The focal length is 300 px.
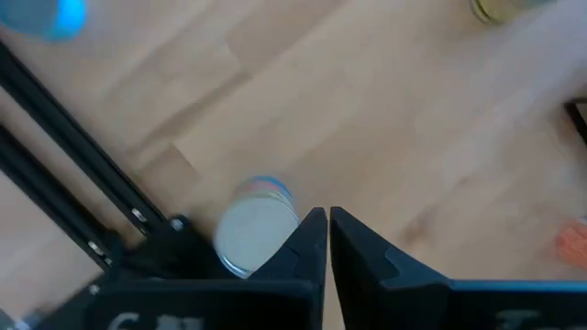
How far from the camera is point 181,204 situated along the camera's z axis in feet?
1.048

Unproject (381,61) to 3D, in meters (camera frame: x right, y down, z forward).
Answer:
(0.091, -0.114, 0.318)

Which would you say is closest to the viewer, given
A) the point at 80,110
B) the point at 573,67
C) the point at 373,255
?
the point at 373,255

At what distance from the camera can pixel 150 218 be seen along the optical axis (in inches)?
12.02

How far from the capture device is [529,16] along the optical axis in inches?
12.90

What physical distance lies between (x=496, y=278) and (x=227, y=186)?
0.353 metres

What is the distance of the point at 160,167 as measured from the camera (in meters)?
0.311

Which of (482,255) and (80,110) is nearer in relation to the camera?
(80,110)

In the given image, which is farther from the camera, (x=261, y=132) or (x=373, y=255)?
(x=261, y=132)

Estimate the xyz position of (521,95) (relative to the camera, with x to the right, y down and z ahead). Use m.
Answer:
(0.261, -0.084, 0.340)

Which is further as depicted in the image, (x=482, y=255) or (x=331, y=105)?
(x=482, y=255)

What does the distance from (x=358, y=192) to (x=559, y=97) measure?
264 millimetres

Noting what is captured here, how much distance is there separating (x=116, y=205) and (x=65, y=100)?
11.6cm

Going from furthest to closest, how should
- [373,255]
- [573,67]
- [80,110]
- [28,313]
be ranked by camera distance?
[573,67] > [28,313] > [80,110] > [373,255]

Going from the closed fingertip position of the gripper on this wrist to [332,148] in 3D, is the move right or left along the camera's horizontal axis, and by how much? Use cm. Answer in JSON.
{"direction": "right", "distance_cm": 3.0}

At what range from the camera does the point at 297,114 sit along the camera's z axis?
318 mm

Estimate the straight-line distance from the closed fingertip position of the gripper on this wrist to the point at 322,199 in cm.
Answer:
22.6

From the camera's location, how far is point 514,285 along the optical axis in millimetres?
35

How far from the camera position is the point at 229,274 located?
317 millimetres

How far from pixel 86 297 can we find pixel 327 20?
38.1cm

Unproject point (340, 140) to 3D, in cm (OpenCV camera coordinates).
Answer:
(4.9, -3.0, 32.7)

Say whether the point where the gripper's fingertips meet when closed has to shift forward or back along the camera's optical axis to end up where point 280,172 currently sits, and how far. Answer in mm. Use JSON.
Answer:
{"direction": "forward", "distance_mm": 216}

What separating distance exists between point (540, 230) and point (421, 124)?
0.212 m

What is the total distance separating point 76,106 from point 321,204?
0.893ft

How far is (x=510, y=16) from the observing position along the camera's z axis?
12.13 inches

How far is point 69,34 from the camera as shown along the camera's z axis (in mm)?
281

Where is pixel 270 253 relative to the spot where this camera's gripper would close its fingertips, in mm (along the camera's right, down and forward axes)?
(-30, 46, 118)
